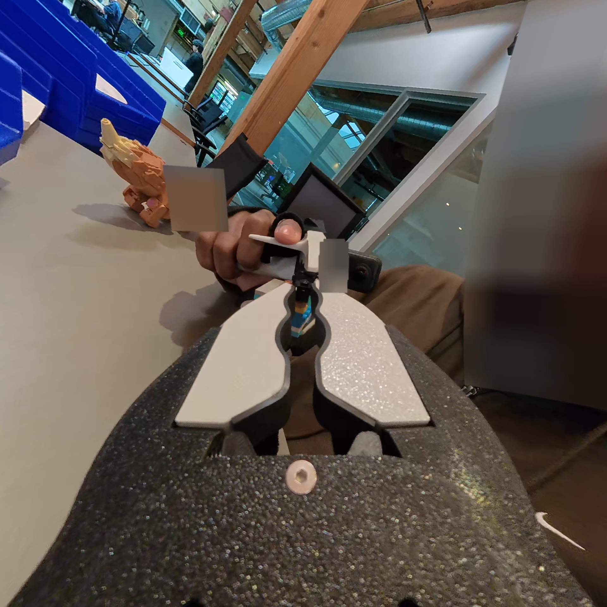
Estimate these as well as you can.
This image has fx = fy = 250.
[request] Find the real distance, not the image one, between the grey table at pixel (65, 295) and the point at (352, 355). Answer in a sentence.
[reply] Measured point to point, the grey table at pixel (65, 295) and the point at (352, 355) are 0.250 m apart.
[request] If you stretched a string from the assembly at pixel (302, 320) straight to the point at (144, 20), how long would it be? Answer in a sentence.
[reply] distance from the assembly at pixel (302, 320) to the point at (144, 20) is roughly 7.223 m
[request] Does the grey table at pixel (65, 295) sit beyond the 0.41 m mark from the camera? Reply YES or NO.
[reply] NO
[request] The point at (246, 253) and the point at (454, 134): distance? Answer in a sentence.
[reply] From the point at (246, 253) to the point at (454, 134) it is 2.548 m.
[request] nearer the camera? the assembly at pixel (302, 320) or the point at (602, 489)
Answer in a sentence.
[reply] In this photo, of the assembly at pixel (302, 320) and the point at (602, 489), the one closer to the camera is the assembly at pixel (302, 320).
